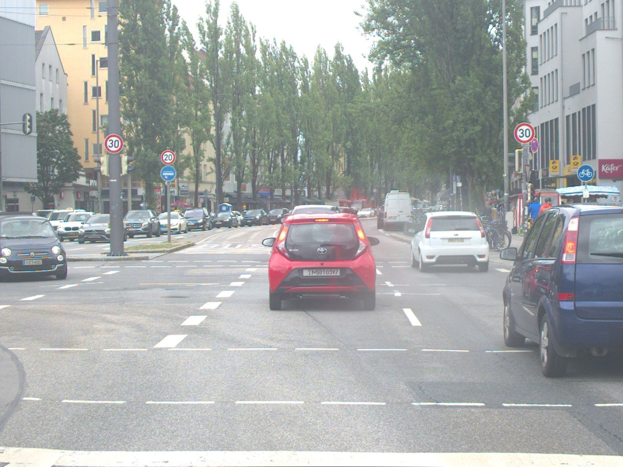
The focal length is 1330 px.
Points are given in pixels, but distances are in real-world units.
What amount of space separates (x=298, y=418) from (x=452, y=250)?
21.6 meters

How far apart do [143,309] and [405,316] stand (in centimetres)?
407

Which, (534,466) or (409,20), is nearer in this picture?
(534,466)

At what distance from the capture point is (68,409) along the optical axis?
10157 mm

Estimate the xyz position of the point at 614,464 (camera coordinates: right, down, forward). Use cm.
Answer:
(186, 140, 816)

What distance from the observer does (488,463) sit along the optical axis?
8151mm

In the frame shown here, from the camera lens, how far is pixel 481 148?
79.8m

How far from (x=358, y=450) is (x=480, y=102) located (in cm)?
7091

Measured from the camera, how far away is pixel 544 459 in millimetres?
8382

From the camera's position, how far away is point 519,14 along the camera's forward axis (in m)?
79.4

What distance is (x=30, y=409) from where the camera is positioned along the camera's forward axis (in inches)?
397

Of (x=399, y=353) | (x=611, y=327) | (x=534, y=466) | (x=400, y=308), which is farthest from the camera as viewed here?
(x=400, y=308)

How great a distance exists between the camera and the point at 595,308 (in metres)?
11.4

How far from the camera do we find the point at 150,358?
45.5ft

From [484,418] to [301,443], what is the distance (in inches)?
69.5

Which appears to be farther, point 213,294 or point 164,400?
point 213,294

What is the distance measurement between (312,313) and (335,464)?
11.5 m

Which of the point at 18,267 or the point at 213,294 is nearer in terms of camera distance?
the point at 213,294

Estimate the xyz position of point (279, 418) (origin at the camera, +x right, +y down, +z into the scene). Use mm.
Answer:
(-234, 1351, 9809)

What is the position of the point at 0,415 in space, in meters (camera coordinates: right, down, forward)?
(-2.28, 1.32, 9.80)

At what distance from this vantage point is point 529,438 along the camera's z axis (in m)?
9.02

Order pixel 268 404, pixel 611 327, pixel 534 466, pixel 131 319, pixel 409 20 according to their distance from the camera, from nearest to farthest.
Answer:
1. pixel 534 466
2. pixel 268 404
3. pixel 611 327
4. pixel 131 319
5. pixel 409 20

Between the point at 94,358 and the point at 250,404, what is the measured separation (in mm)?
3686
